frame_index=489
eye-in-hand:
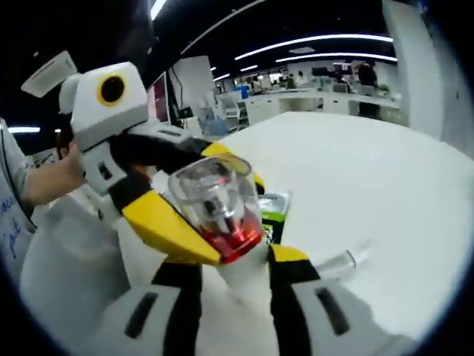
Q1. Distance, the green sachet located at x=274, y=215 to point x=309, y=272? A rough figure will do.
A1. ~189 mm.

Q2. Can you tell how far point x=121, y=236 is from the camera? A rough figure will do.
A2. ~278 mm.

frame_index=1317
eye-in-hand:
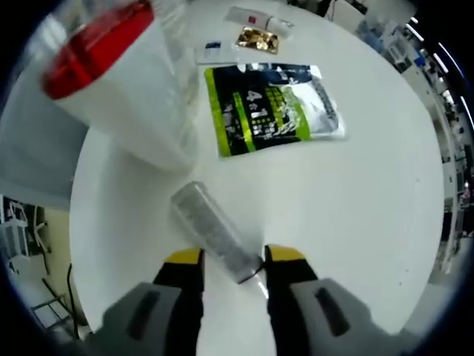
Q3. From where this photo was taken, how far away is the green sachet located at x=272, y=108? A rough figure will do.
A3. ~149 mm.

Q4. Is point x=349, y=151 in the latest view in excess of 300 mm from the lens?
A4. No.

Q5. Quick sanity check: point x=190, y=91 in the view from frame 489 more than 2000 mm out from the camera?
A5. Yes.

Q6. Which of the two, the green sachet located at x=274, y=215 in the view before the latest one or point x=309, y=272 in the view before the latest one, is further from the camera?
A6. The green sachet located at x=274, y=215 in the view before the latest one.

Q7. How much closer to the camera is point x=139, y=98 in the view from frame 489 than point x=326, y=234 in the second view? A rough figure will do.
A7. 25 mm.

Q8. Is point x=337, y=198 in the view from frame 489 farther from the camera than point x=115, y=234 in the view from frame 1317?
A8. Yes.

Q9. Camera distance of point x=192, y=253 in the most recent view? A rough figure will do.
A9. ~93 mm.

